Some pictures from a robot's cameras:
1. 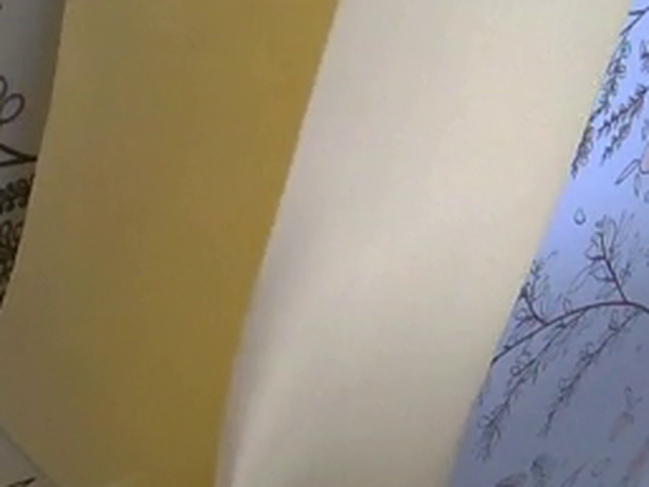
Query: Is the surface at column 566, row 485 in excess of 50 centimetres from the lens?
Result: No
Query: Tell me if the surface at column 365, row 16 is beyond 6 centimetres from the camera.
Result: Yes
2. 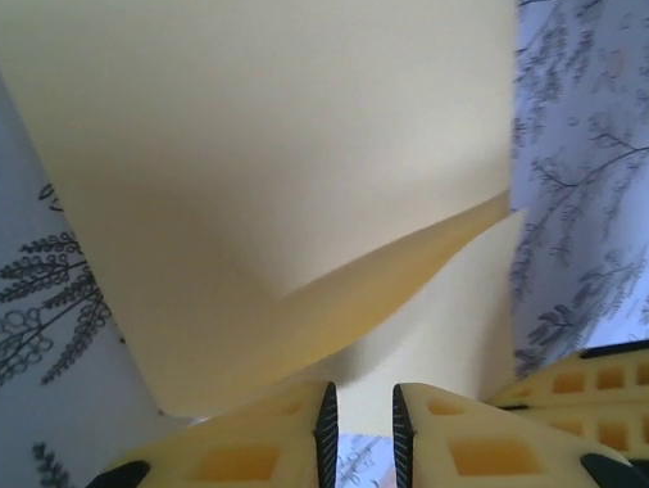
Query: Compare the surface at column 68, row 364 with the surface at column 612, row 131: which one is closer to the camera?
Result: The surface at column 68, row 364
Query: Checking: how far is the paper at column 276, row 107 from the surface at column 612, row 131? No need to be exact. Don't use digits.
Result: Thirteen centimetres
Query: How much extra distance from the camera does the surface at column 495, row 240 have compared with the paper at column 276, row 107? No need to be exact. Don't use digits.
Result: Five centimetres
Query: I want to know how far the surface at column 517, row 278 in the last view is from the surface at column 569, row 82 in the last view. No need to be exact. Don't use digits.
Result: Six centimetres
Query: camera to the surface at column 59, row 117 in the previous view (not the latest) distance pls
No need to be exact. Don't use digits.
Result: Eight centimetres
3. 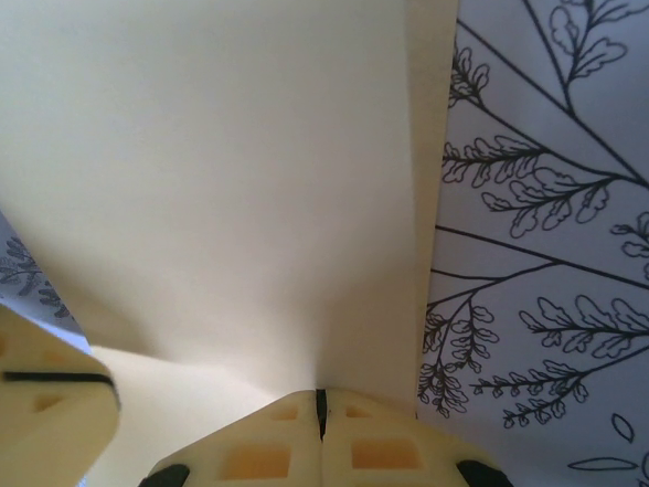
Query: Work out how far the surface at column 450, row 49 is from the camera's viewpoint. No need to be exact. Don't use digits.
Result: Six centimetres
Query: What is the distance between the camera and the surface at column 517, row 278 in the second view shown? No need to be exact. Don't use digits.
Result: Fifteen centimetres
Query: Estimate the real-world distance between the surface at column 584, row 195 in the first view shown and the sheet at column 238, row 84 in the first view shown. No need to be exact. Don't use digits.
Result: Twelve centimetres
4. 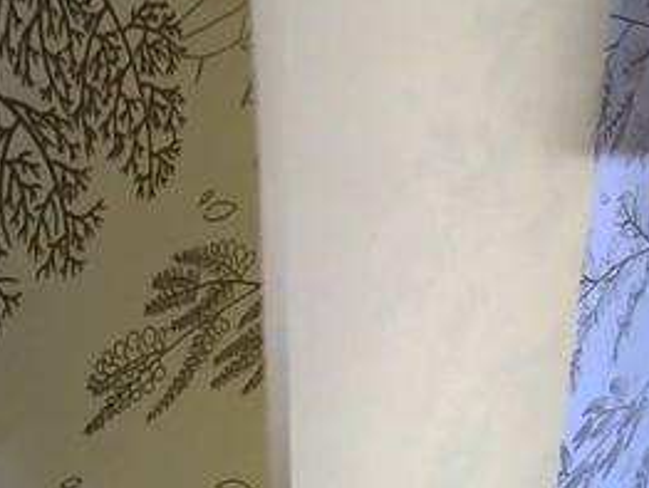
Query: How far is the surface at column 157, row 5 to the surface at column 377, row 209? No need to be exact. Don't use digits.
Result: Six centimetres
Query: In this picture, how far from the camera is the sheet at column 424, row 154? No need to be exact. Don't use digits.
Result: Seventeen centimetres
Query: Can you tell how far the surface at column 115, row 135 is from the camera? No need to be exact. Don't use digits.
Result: Eleven centimetres
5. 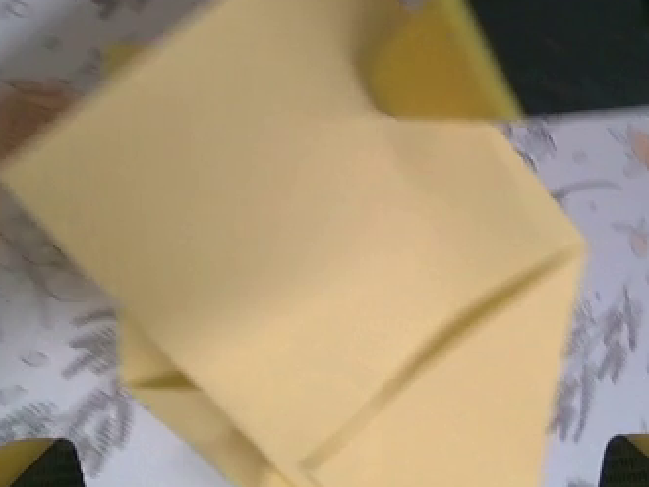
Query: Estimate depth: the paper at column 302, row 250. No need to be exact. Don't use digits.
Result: Eighteen centimetres
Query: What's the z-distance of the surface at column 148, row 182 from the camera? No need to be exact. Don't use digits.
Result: Seventeen centimetres
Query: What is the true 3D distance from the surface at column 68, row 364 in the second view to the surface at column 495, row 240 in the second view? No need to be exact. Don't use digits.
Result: Eleven centimetres
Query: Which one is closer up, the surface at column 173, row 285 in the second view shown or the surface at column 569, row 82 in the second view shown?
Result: The surface at column 173, row 285 in the second view shown
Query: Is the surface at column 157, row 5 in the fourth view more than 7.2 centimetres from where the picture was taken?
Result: Yes
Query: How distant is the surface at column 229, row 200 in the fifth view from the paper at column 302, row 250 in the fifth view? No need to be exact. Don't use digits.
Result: Two centimetres
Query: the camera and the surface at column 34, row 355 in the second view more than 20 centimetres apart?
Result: No
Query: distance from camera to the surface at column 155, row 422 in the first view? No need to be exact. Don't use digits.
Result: Nine centimetres
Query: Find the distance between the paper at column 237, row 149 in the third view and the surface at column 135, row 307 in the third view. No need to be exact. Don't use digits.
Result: Six centimetres
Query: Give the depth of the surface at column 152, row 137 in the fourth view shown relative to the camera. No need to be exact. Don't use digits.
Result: Twelve centimetres
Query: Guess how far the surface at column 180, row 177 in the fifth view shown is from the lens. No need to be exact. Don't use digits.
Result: Seventeen centimetres
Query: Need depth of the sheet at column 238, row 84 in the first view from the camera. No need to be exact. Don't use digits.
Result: Eight centimetres
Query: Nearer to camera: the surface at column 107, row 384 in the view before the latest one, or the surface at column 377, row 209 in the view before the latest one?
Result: The surface at column 107, row 384 in the view before the latest one
